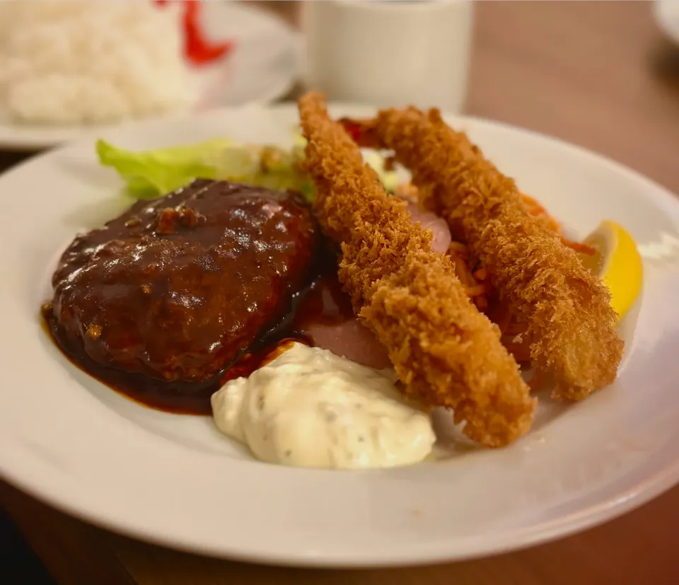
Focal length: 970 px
Input: Say whether the tartar sauce at [322, 413] sits closer to the lens than the lemon wedge at [615, 264] does.
Output: Yes.
Input: What distance separates the point at [672, 424] from the camera?
Output: Roughly 0.325 m from the viewpoint.
Input: What's the depth to the fried shrimp at [412, 291]?
Output: That's 0.343 m.
Input: depth check: the point at [41, 414] vs the point at [162, 240], which is farther
Output: The point at [162, 240] is farther.
Input: Camera distance of the hamburg steak at [184, 278]?
Output: It's about 0.369 m away.
Input: How far is the point at [479, 209] from where the picture was taken?
Output: Somewhere near 0.410 m.
Input: Calculate the distance from the fried shrimp at [412, 291] to the tartar sauce at [322, 413].
Output: Somewhere around 0.054 m.
